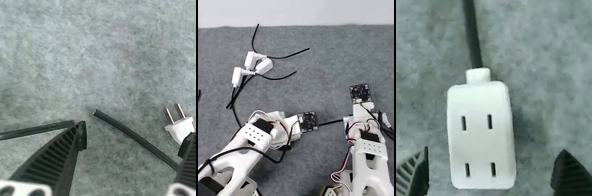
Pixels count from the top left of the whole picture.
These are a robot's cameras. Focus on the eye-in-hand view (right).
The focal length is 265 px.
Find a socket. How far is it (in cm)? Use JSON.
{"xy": [480, 136], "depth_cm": 11.4}
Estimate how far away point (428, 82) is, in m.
0.145
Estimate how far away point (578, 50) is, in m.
0.124
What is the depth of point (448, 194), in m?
0.152
